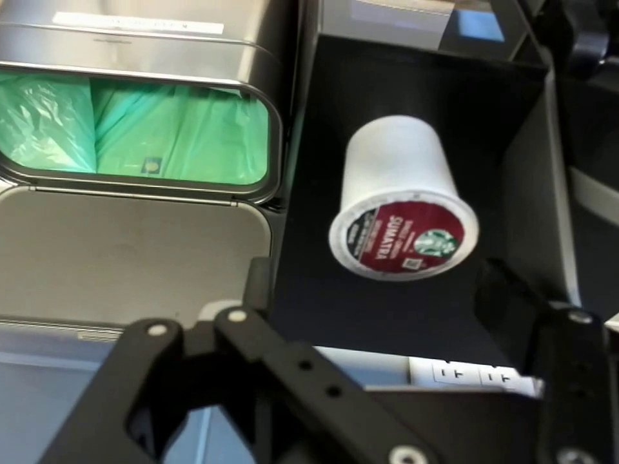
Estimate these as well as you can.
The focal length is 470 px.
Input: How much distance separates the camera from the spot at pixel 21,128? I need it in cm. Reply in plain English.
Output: The spot at pixel 21,128 appears at a camera distance of 37.2 cm.
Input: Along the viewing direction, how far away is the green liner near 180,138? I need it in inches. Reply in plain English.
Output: The green liner near 180,138 lies at roughly 16.4 in from the camera.
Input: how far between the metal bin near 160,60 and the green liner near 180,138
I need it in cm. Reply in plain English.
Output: The metal bin near 160,60 and the green liner near 180,138 are 11.4 cm apart.
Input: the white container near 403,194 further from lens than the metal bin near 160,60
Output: No
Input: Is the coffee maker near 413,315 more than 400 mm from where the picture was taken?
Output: No
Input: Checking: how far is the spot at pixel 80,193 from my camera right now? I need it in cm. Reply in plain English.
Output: The spot at pixel 80,193 appears at a camera distance of 38.1 cm.
